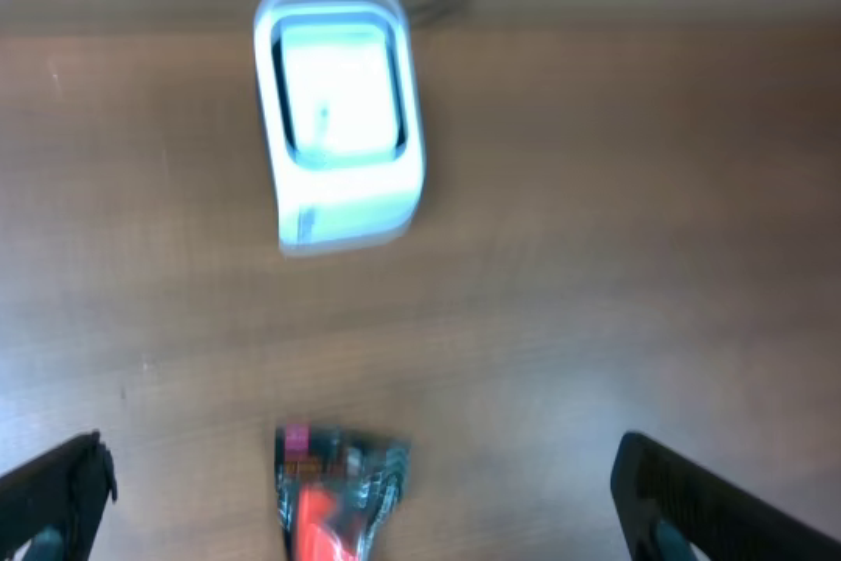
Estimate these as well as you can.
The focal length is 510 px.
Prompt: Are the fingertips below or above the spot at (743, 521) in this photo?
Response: above

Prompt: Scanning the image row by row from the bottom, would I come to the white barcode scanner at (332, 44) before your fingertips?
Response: no

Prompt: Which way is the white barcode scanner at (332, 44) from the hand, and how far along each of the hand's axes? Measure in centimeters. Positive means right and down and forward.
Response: [-1.7, -6.7, +24.7]

